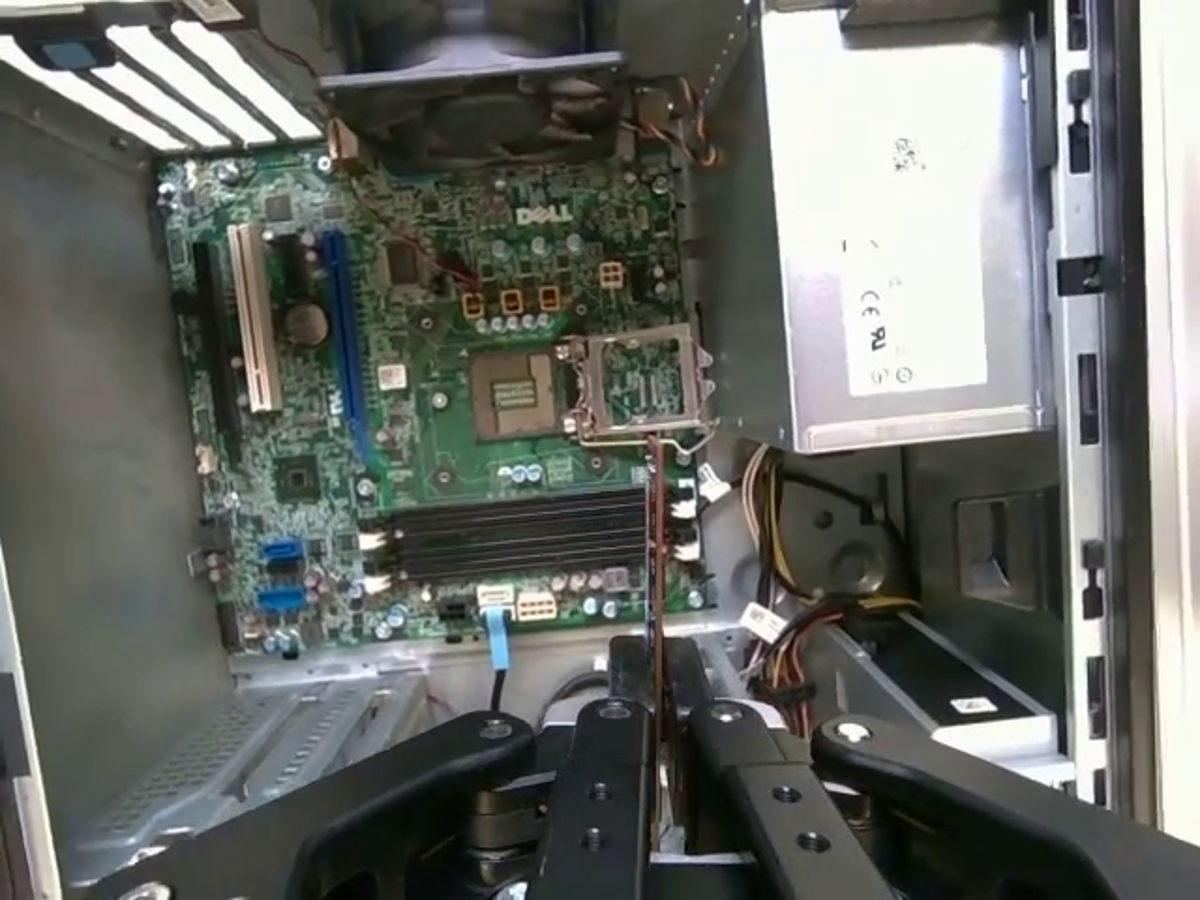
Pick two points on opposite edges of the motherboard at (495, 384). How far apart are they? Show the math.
Physical size ≈ 24.9 cm
Opposite edges: (191, 411), (703, 366)
Size in the image = sqrt((703 - 191)^2 + (411 - 366)^2) = 514 px
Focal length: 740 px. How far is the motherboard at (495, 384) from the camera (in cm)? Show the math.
Depth = focal length * physical size / size in the image = 740 * 24.9 / 514 = 35.8 cm
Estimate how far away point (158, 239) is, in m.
0.351
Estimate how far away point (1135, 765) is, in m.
0.223
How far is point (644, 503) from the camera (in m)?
0.362
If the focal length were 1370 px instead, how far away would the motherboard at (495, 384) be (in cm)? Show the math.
Depth = focal length * physical size / size in the image = 1370 * 24.9 / 514 = 66.4 cm
